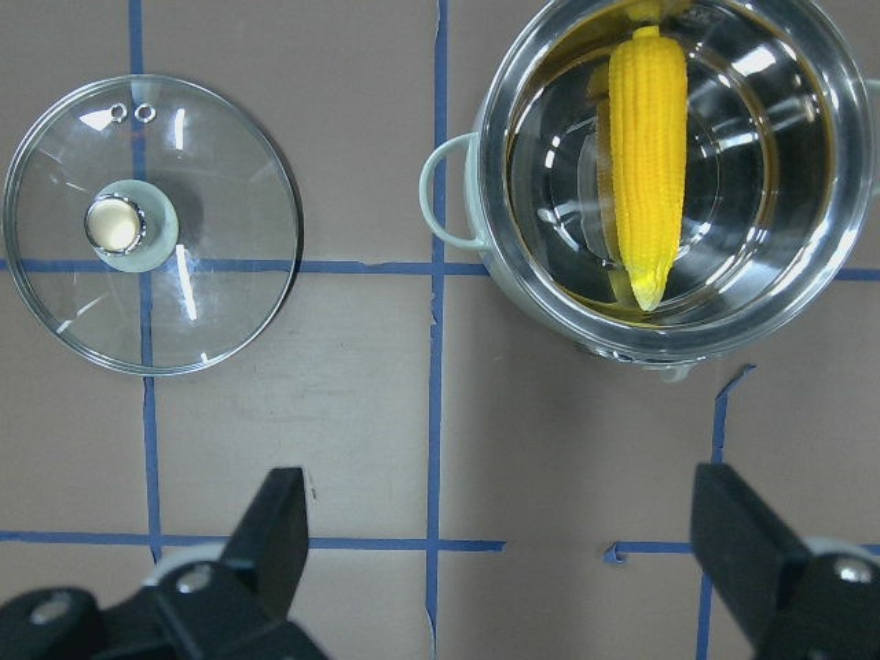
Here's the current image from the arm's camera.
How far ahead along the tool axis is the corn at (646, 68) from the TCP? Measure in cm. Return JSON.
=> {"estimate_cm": 28.8}
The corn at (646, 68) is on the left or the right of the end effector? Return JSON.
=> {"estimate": "right"}
